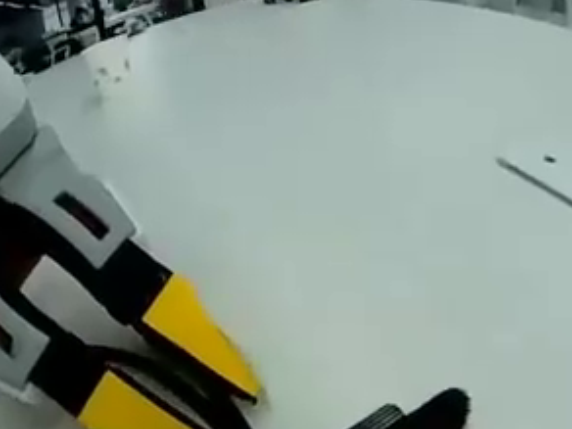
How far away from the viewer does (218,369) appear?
12.9 centimetres

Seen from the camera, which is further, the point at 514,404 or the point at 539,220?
the point at 539,220

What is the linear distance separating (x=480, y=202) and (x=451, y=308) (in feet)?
0.269

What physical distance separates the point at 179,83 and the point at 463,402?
528 millimetres

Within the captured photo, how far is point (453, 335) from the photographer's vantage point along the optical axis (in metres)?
0.148

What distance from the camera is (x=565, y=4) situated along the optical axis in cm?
165.2

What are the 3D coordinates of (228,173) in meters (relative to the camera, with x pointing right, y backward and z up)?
(-0.042, -0.291, 0.029)

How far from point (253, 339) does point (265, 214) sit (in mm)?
89

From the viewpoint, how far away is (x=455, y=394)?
121 mm

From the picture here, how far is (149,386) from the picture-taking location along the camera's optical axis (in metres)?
0.156

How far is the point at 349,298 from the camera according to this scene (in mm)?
175

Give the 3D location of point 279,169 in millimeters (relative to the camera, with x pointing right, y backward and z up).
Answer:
(-5, -281, 31)

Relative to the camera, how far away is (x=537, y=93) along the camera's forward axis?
0.340 m

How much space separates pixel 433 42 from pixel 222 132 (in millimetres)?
361

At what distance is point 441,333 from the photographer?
0.150m

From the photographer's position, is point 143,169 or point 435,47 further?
point 435,47

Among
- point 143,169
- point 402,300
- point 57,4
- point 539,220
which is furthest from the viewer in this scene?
point 57,4

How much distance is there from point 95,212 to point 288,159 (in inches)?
6.74

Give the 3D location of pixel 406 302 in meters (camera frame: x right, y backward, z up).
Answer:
(0.051, -0.167, -0.038)

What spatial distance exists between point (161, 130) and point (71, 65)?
102.7cm

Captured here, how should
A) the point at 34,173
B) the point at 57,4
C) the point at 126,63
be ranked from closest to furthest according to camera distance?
the point at 34,173 < the point at 126,63 < the point at 57,4

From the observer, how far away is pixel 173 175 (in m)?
0.307

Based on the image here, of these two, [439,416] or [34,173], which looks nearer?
[439,416]
